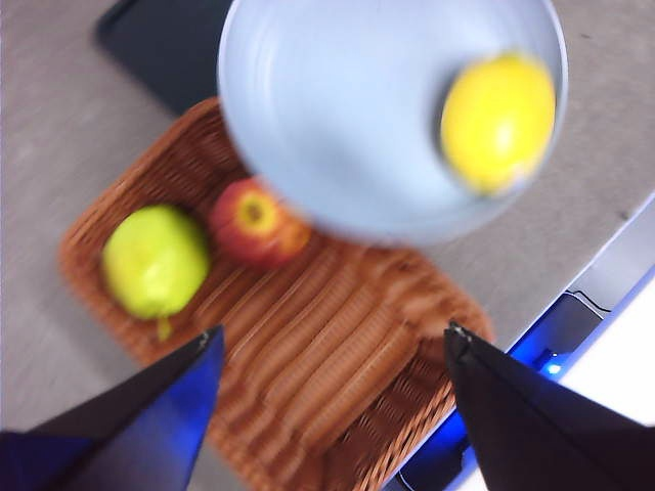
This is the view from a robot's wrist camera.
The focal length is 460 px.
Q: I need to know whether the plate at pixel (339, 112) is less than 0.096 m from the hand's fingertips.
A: no
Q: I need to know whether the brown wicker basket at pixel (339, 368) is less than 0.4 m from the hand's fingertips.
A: yes
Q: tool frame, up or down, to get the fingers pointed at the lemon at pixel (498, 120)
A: up
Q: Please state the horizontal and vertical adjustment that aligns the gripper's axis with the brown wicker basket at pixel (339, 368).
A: right: 0.003 m; down: 0.152 m
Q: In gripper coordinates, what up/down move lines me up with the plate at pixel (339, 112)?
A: up: 0.050 m
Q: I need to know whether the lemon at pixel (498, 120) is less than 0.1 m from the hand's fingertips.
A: no
